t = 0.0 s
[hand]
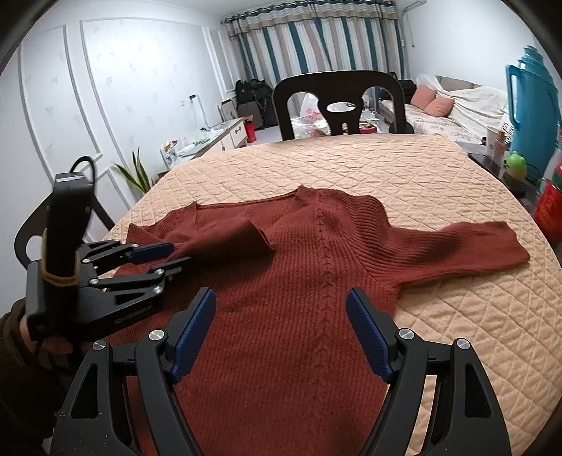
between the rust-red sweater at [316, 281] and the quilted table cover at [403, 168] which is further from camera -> The quilted table cover
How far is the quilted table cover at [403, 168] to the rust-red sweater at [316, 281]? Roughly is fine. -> 0.29 metres
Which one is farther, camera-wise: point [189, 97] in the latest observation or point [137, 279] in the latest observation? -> Point [189, 97] in the latest observation
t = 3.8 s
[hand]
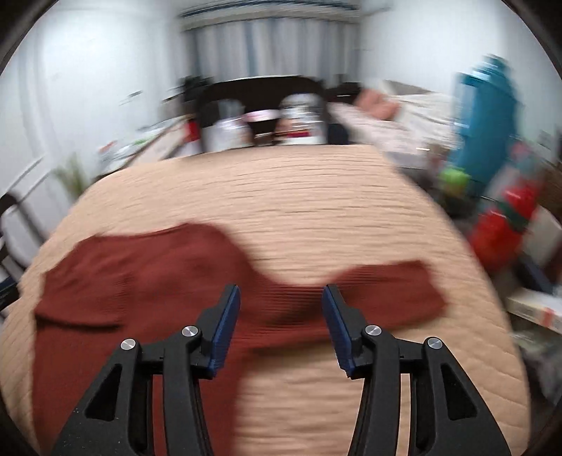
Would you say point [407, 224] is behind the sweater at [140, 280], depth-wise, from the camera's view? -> Yes
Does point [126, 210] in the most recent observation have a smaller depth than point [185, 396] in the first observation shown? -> No
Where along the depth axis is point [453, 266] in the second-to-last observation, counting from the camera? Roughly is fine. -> 0.16 metres
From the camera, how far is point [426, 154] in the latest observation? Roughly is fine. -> 0.40 metres
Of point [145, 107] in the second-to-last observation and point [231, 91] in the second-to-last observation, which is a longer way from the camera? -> Point [231, 91] in the second-to-last observation
